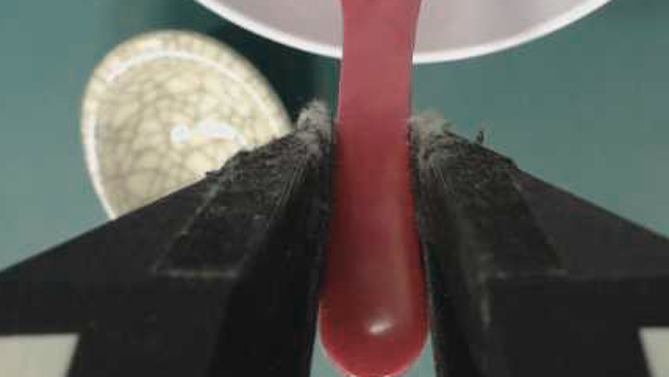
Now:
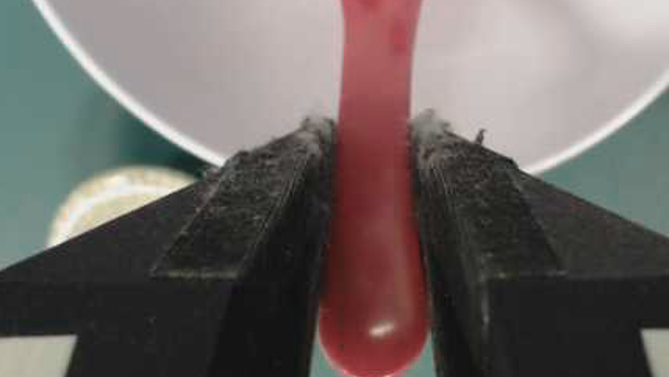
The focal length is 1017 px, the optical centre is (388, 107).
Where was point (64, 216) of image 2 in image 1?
[100, 78]
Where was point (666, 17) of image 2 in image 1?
out of view
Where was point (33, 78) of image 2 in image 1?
out of view
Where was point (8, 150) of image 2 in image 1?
[54, 21]
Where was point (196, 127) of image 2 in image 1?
out of view
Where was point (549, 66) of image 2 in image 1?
out of view
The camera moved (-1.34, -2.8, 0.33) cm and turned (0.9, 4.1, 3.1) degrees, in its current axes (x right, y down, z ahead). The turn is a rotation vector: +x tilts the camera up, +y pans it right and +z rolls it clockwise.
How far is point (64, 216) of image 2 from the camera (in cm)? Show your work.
Match in image 1: (100, 78)
Lens distortion: small
Corrected for the turn = (100, 78) rotated by (-0.9, -4.1, -3.1) degrees = (19, 111)
Shift in y = 111 - 216 = -105 px
Pixels from centre = 111 - 107 = 4 px
Depth = (focal length * move down - pixels from centre * move ahead) / shift = (1017 * (-2.8) - 4 * 0.33) / (-105) = (-2847.6 - 1.32) / (-105) = -2848.92 / (-105) = 27.1 cm
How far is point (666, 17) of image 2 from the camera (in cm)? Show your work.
Match in image 1: out of view, so can't triangulate
Estimated depth: about 20.5 cm
